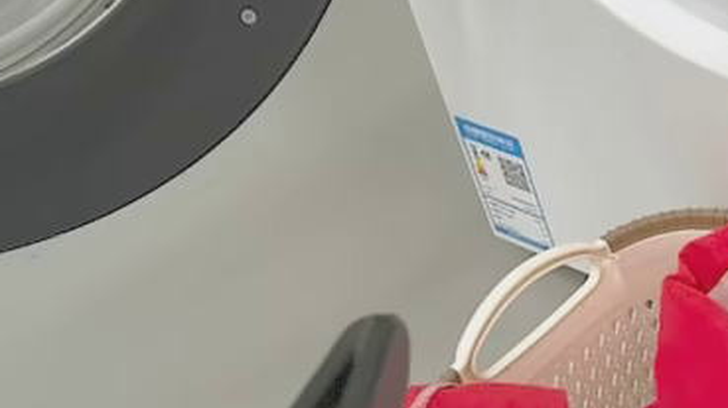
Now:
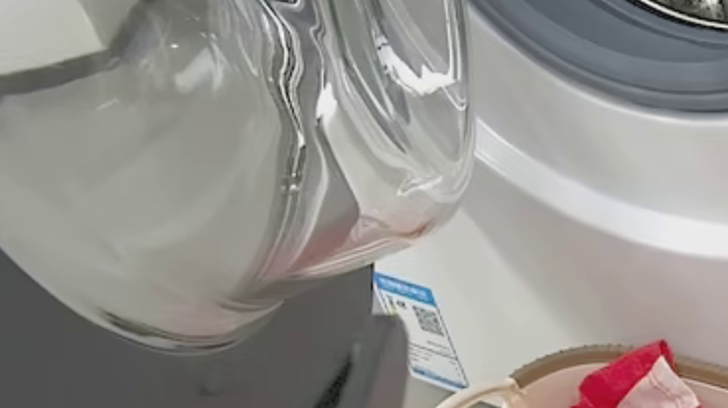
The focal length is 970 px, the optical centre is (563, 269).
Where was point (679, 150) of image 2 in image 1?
out of view
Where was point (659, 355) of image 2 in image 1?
out of view
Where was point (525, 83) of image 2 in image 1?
out of view
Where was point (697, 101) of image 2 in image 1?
out of view
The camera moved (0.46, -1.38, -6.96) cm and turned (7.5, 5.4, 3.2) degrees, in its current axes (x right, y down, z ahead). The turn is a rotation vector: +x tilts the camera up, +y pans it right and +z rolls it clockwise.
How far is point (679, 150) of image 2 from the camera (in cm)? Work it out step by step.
Same point in image 1: out of view, so can't triangulate
Depth ~ 53.8 cm
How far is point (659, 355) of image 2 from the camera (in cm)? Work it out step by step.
Same point in image 1: out of view, so can't triangulate
Depth ~ 58.4 cm
